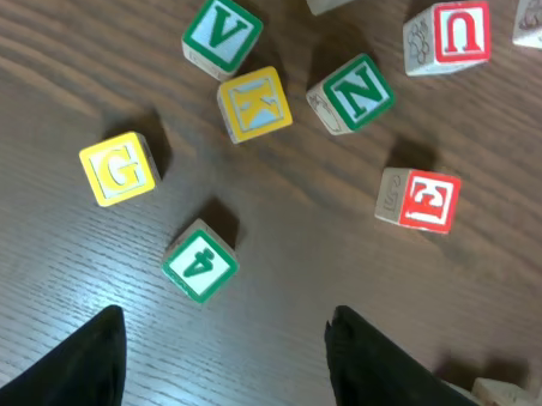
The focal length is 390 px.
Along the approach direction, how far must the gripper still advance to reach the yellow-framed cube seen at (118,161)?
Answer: The gripper's remaining advance to be level with the yellow-framed cube seen at (118,161) is 10.8 cm.
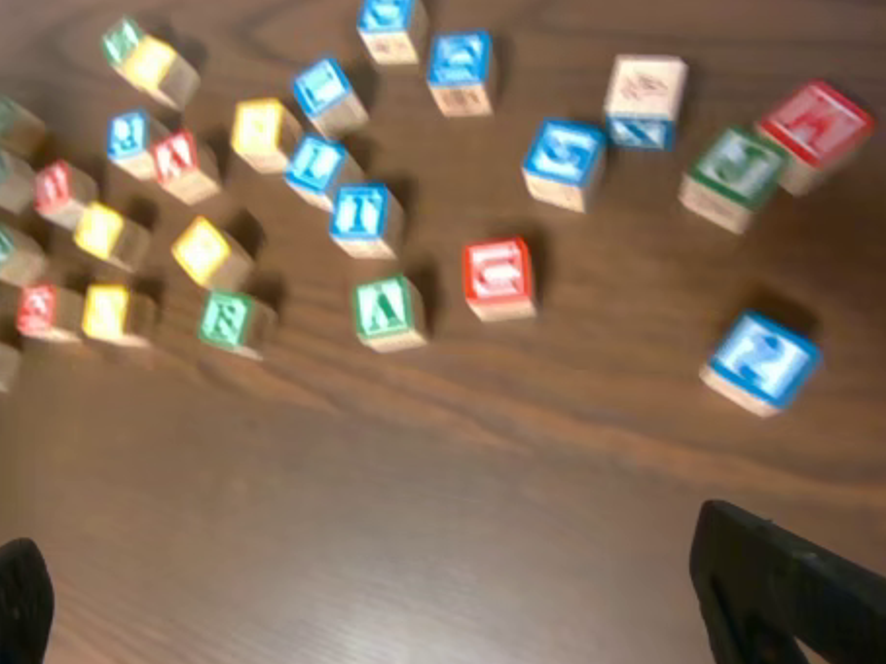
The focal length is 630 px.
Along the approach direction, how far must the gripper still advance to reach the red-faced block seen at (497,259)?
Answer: The gripper's remaining advance to be level with the red-faced block seen at (497,259) is 22.6 cm.
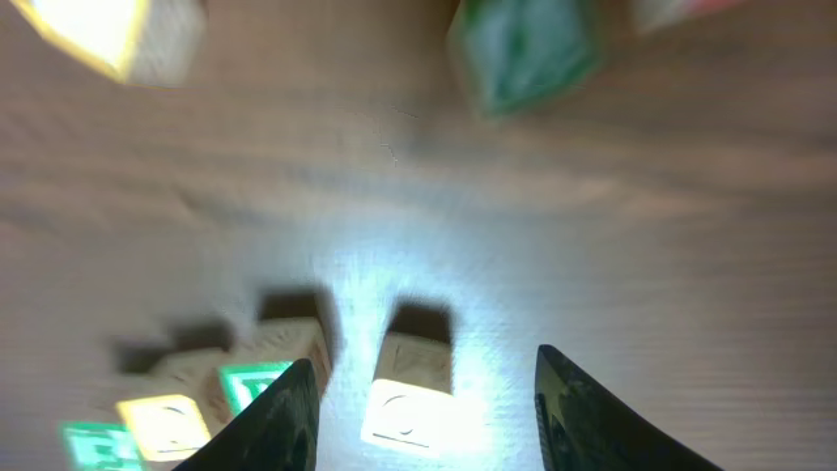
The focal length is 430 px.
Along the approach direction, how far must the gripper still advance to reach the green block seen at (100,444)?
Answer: The gripper's remaining advance to be level with the green block seen at (100,444) is 4.7 cm.
